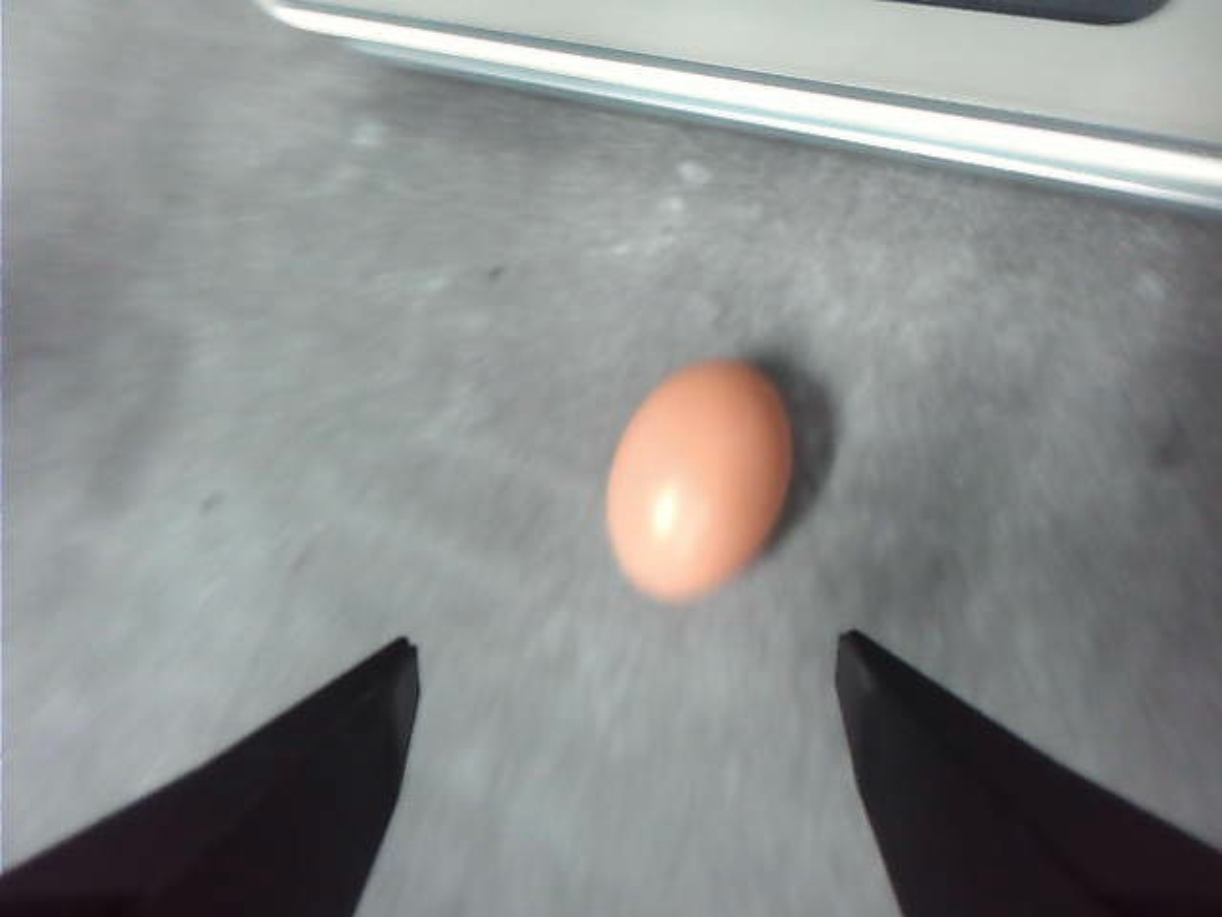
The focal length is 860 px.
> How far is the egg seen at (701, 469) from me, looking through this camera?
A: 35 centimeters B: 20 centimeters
B: 20 centimeters
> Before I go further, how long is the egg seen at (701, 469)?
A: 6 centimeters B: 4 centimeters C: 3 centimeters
A: 6 centimeters
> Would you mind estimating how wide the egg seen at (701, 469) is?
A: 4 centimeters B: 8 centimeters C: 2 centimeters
A: 4 centimeters
